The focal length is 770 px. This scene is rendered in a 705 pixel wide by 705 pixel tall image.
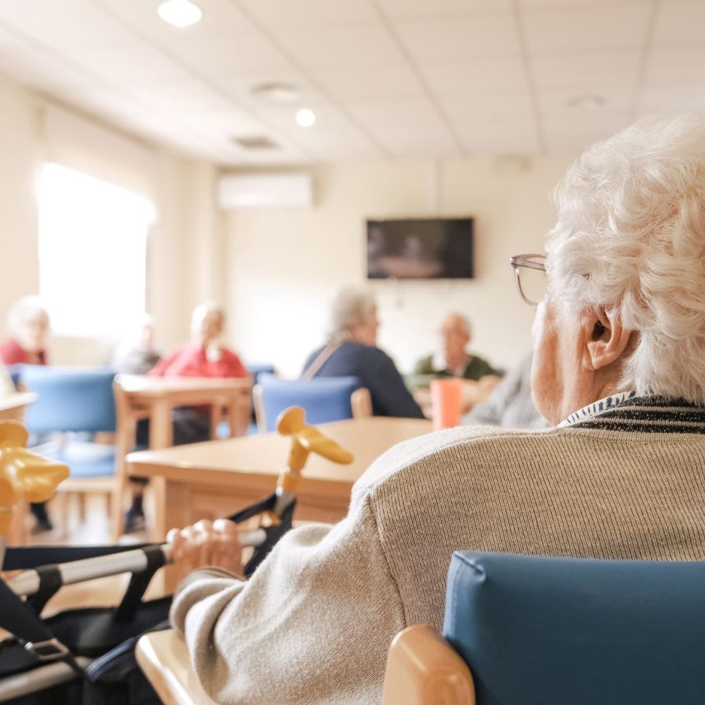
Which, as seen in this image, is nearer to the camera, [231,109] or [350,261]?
[231,109]

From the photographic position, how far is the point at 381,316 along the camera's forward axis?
267 inches

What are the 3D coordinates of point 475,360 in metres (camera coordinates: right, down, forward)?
(0.73, 0.05, 4.57)

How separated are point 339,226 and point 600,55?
315 cm

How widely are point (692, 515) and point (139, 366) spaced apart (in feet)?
16.6

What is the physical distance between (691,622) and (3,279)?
195 inches

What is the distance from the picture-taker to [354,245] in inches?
269

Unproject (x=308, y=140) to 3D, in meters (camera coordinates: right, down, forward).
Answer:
(-0.35, -1.67, 6.06)

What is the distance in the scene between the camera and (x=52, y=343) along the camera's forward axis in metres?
5.31

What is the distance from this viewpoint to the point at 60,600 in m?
2.79

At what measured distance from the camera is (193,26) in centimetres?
383

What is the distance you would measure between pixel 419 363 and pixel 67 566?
12.8 feet

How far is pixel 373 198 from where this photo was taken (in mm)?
6809

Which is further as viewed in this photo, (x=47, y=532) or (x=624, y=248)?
(x=47, y=532)

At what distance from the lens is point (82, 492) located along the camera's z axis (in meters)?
3.45

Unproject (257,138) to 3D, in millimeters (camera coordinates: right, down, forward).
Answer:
(-747, -1680, 6012)

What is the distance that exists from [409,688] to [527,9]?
3672 millimetres

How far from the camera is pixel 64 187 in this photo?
214 inches

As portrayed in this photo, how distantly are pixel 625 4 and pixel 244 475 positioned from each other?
10.1ft

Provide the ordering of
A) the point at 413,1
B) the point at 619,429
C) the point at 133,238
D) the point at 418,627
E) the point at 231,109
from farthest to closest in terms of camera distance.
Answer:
the point at 133,238 > the point at 231,109 > the point at 413,1 > the point at 619,429 > the point at 418,627

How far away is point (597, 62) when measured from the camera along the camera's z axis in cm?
424

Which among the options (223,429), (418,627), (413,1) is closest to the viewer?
(418,627)

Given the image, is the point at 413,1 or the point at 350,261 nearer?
the point at 413,1
